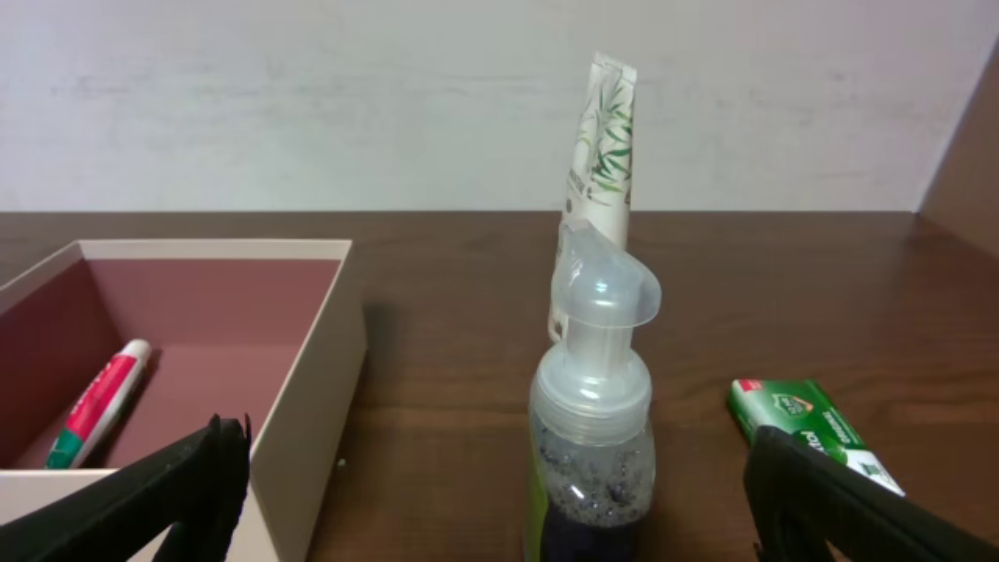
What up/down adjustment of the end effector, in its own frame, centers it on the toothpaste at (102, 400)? 12.5 centimeters down
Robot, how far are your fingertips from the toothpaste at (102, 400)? 32.5 centimeters
